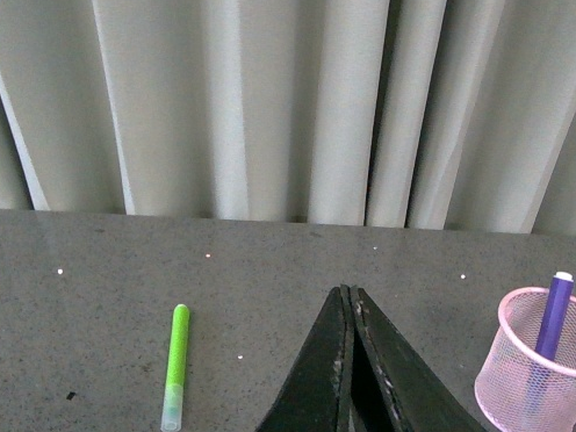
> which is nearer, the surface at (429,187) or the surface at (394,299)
The surface at (394,299)
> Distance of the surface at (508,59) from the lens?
Around 55.5 cm
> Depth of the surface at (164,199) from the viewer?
Around 64.4 cm
